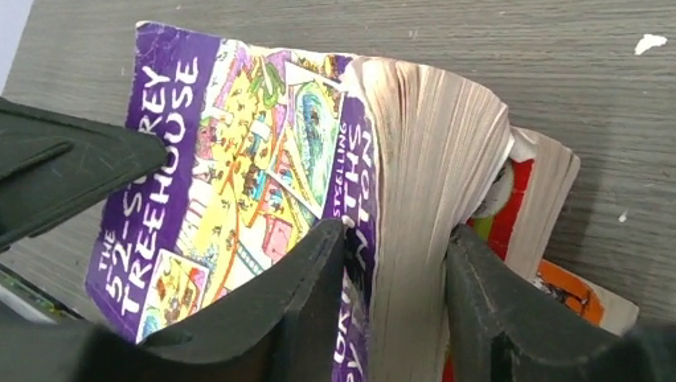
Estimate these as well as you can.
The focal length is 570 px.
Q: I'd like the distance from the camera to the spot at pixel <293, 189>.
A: about 0.176 metres
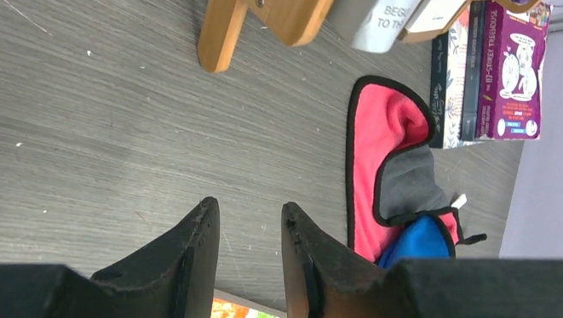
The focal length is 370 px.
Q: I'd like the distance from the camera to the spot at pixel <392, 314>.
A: about 0.038 metres
